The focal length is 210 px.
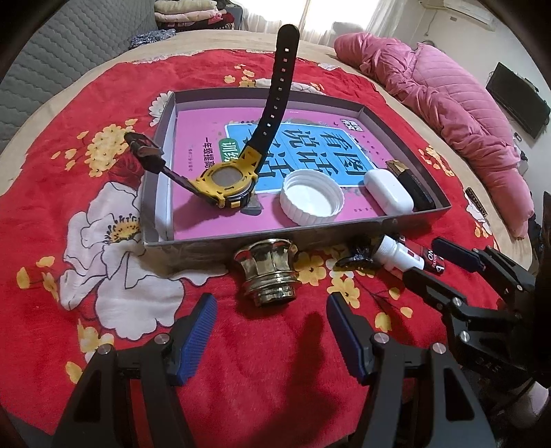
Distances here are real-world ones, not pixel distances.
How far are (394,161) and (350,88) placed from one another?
35.9cm

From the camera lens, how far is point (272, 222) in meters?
0.159

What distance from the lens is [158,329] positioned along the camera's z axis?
0.104 m

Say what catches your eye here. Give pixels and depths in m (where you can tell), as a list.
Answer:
- white pill bottle (399, 253): 0.154 m
- pink quilted jacket (448, 103)
- shallow grey tray (240, 242): 0.119 m
- yellow watch (227, 183): 0.148 m
- gold metal cap (269, 276): 0.118 m
- white cap (312, 198): 0.168 m

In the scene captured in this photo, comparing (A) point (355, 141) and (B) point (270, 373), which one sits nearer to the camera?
(B) point (270, 373)

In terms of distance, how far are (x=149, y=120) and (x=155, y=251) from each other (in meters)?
0.208

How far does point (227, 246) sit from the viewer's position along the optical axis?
4.69 inches

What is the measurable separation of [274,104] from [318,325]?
6.19 inches

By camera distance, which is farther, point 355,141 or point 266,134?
point 355,141

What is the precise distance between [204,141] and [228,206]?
0.324 ft

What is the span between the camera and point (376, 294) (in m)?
0.154

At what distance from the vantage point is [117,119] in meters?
0.190

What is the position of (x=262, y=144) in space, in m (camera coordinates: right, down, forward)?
(-0.008, -0.074, 0.151)

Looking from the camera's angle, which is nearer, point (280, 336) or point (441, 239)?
point (280, 336)

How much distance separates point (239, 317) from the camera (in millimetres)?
123

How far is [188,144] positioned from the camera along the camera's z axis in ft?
0.619

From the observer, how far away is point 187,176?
0.167m

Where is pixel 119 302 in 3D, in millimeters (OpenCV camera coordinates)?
(-94, 37, 100)
